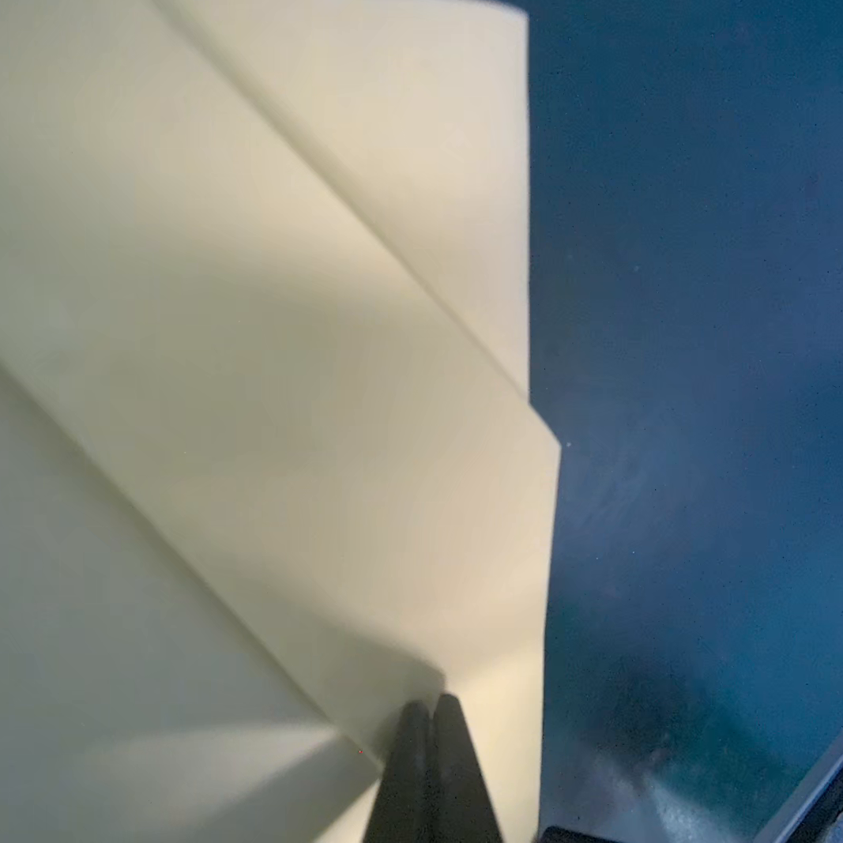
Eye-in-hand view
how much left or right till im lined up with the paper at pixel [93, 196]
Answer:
It comes to 3.4 centimetres left.
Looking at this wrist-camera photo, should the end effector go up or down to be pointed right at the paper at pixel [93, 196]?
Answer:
Go up to aim at the paper at pixel [93, 196].
